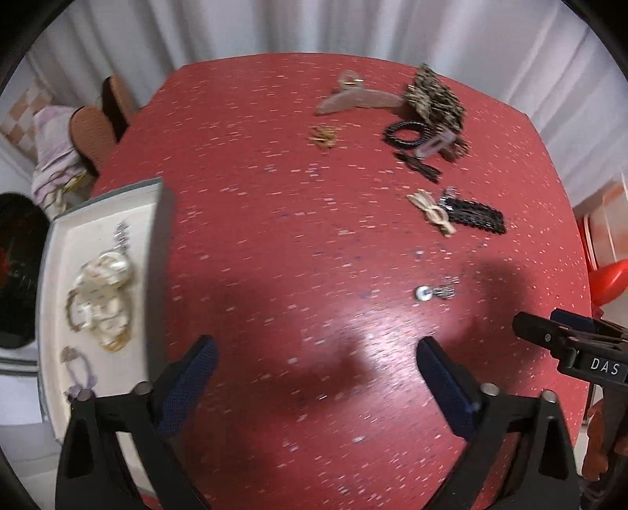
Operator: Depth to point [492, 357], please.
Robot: About 6.9 in.
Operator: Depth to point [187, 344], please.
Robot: About 6.9 in.
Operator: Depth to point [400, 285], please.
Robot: About 7.6 in.
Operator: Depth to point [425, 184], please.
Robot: About 8.7 in.
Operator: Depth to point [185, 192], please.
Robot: About 8.5 in.
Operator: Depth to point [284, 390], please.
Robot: About 6.6 in.
